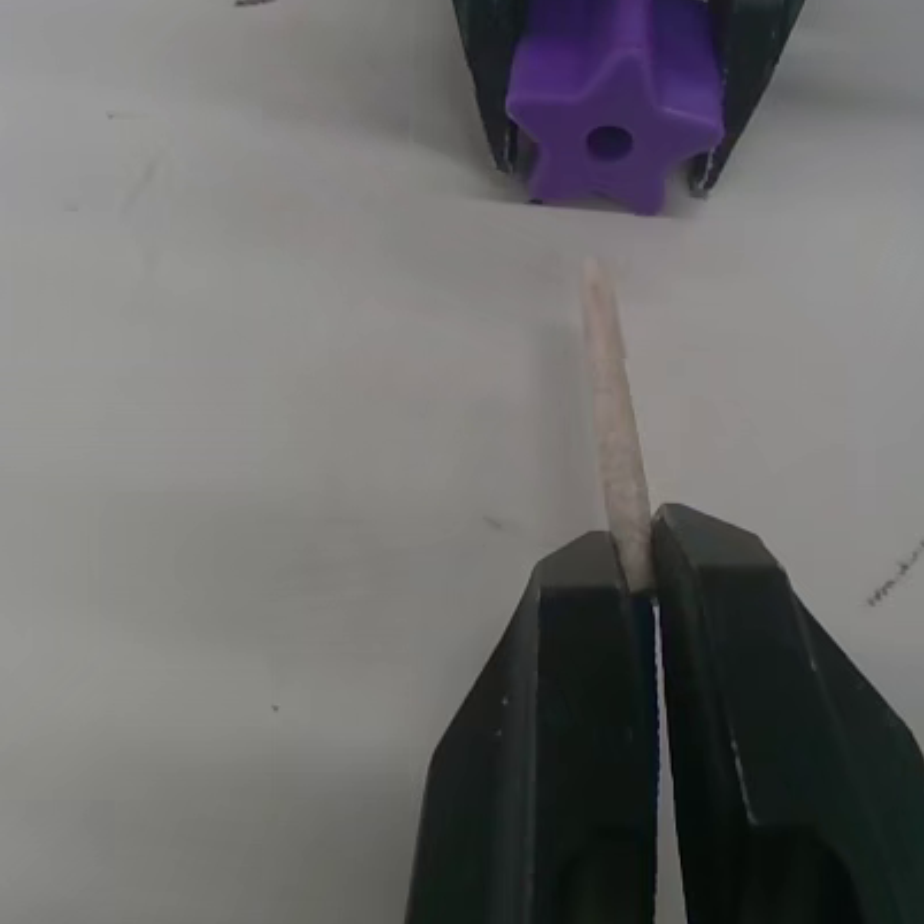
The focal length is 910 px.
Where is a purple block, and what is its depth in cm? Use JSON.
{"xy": [614, 72], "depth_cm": 12.4}
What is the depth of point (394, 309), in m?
0.14
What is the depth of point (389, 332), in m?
0.13
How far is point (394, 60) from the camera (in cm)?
16.0
